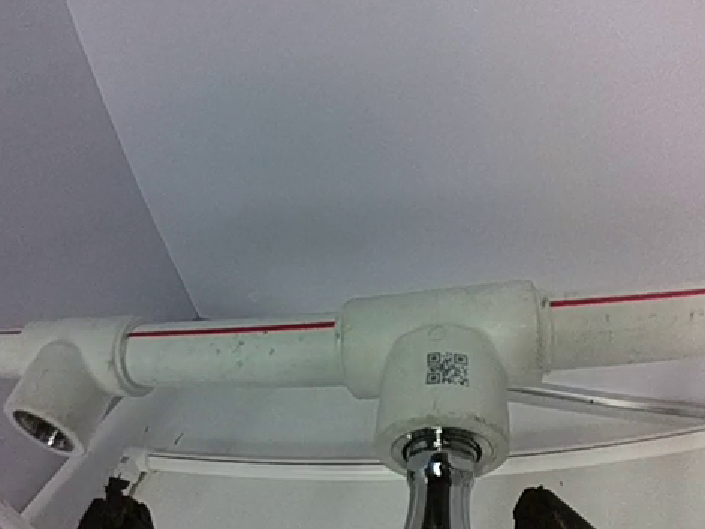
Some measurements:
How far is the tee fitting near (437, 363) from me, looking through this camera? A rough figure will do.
Approximately 5 in
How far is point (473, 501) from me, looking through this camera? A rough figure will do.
Approximately 20 in
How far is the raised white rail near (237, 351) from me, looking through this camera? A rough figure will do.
Approximately 7 in
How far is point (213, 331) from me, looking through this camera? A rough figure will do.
Approximately 7 in
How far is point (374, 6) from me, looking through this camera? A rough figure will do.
Approximately 17 in
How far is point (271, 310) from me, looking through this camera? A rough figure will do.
Approximately 31 in
